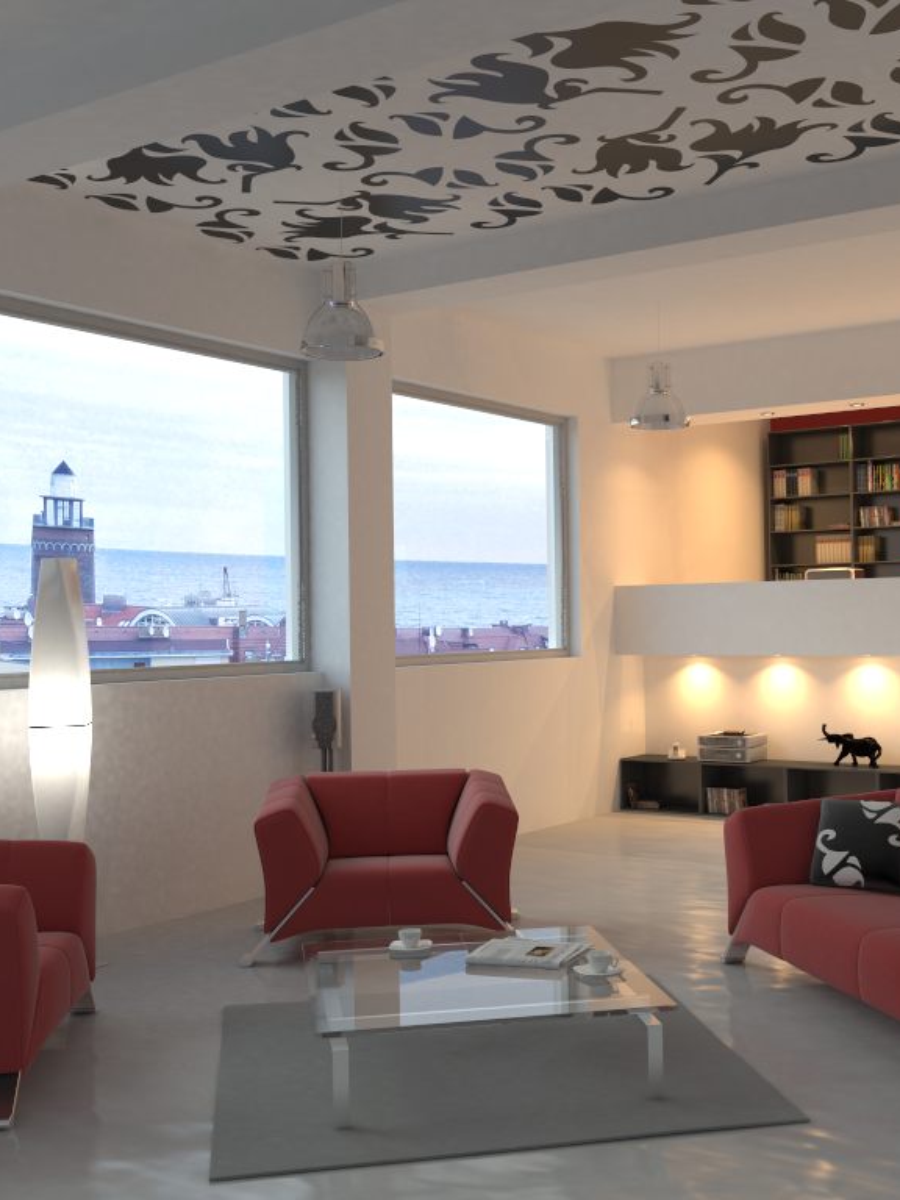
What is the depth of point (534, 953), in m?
4.845
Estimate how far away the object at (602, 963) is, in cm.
462.6
